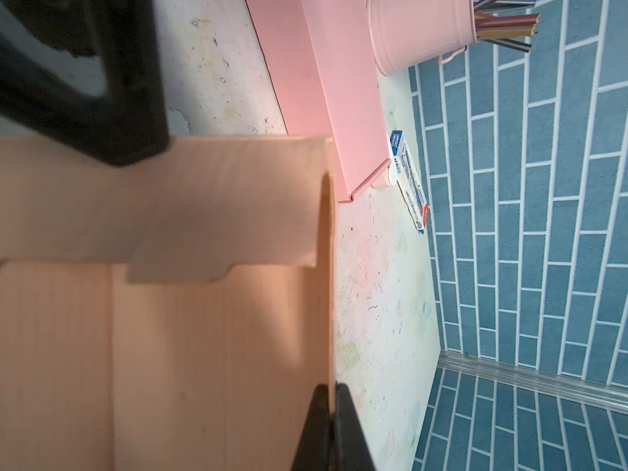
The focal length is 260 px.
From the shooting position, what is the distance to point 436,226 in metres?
0.60

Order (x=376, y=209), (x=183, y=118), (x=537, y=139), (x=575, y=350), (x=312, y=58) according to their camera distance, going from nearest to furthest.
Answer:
1. (x=183, y=118)
2. (x=312, y=58)
3. (x=376, y=209)
4. (x=537, y=139)
5. (x=575, y=350)

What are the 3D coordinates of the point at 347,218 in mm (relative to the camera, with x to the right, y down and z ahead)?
(39, -17, 301)

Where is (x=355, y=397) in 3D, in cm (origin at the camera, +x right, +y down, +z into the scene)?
(5.0, 18.2, 31.0)

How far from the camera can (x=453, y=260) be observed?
2.027 feet

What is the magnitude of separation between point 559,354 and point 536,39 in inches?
24.01

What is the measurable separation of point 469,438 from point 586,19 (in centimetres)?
74.9

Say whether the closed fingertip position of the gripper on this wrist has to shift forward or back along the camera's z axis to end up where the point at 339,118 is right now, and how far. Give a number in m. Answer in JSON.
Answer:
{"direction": "forward", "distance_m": 0.114}

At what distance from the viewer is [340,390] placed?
0.286 feet

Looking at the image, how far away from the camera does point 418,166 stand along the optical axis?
52.7cm

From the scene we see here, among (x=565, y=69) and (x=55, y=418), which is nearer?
(x=55, y=418)

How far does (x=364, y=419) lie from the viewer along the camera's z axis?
0.33m

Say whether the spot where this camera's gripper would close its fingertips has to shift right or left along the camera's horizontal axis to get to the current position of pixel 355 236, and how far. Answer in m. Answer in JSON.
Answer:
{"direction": "right", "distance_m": 0.046}

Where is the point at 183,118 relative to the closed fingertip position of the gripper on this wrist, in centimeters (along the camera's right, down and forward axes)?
(-7.6, -11.4, 6.2)

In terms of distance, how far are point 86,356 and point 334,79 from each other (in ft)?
0.69

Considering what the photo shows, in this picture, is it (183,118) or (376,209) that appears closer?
(183,118)

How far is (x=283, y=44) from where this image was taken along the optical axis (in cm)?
18.9

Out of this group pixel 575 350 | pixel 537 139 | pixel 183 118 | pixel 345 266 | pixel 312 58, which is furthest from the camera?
pixel 575 350

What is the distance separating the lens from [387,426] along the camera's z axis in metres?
0.40

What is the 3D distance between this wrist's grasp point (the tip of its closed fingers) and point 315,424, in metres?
0.02

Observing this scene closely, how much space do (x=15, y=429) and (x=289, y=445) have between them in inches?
4.13

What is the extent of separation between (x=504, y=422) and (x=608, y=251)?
1.344 feet

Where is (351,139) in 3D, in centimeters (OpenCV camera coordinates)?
(3.2, -7.4, 22.2)

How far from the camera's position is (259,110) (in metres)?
0.20

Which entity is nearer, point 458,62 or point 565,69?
point 565,69

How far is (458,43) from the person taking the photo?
1.047 ft

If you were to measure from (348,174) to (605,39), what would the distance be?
0.45 metres
